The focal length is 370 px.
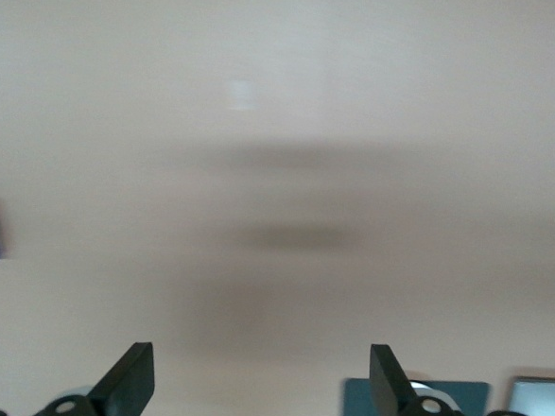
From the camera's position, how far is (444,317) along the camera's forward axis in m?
0.47

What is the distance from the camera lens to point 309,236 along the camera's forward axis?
1.485 feet

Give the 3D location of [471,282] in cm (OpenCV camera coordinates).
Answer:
(24.5, 9.4, 45.3)

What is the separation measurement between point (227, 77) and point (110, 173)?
185 mm

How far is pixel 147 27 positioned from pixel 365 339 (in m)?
0.46

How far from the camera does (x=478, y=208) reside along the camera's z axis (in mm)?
426

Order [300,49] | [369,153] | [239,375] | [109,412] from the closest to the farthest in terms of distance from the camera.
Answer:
[109,412]
[300,49]
[369,153]
[239,375]

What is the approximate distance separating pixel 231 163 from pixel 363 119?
0.523 feet

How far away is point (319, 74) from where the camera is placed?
1.306 ft

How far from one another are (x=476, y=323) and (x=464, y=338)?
0.03 m

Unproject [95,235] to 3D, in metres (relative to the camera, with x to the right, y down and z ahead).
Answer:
(-0.235, 0.036, 0.475)

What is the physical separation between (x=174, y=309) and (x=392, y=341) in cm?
29.9

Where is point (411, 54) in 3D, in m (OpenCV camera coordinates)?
(0.142, -0.162, 0.385)

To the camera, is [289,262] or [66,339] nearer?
[289,262]

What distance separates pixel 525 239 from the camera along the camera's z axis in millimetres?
432

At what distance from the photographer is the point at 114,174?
0.45 meters

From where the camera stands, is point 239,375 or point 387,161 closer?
point 387,161

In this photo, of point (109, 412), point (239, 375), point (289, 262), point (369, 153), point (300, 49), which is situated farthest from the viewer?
point (239, 375)

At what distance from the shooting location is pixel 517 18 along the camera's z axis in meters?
0.37

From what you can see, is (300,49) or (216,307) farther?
(216,307)

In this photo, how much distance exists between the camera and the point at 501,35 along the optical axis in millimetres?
372

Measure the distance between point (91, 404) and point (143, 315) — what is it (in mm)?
421

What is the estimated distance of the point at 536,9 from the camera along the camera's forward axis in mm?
363
